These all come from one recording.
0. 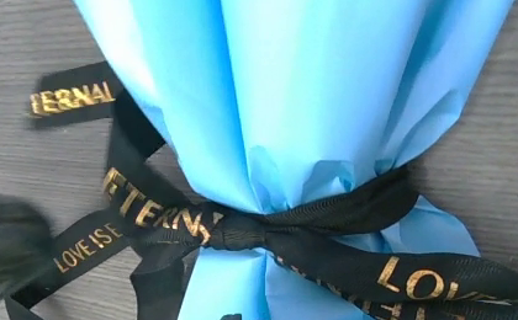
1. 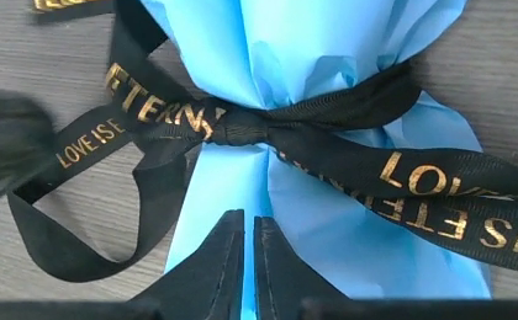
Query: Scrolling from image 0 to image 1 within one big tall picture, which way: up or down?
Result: down
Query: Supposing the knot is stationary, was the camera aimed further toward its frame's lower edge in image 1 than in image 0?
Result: yes
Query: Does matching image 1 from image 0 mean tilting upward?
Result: no
